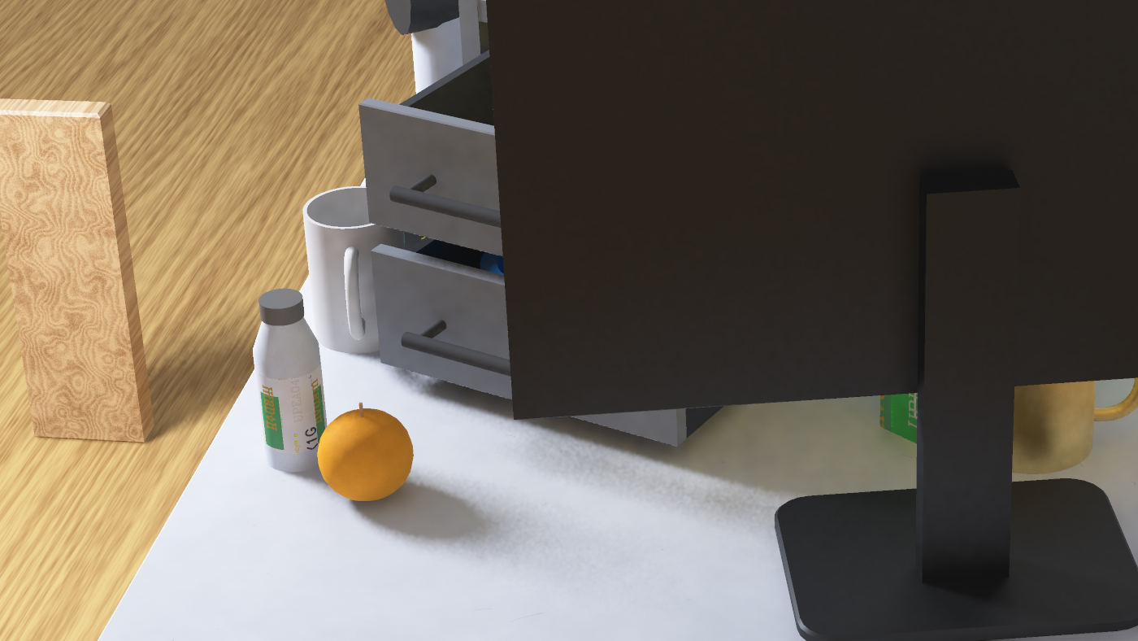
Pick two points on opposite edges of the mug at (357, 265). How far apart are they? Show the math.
Physical span ≈ 12.6 cm
Opposite edges: (349, 186), (366, 352)
Span in the image = sqrt((366 - 349)^2 + (352 - 186)^2) = 167 px
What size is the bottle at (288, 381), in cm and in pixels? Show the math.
Physical span ≈ 13.0 cm
Opposite edges: (279, 288), (298, 471)
Span in the image = sqrt((298 - 279)^2 + (471 - 288)^2) = 184 px
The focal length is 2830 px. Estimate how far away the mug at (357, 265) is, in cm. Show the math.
Distance from the camera = focal length * physical span / span in the image = 2830 * 12.6 / 167 = 213.5 cm
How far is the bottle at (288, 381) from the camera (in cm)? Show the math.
Distance from the camera = focal length * physical span / span in the image = 2830 * 13.0 / 184 = 199.9 cm
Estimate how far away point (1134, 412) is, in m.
1.973
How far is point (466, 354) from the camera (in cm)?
195.2
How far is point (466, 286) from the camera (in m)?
1.972
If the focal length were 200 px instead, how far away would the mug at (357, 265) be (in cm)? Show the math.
Distance from the camera = focal length * physical span / span in the image = 200 * 12.6 / 167 = 15.1 cm
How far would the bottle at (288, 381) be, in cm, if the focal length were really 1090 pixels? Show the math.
Distance from the camera = focal length * physical span / span in the image = 1090 * 13.0 / 184 = 77.0 cm
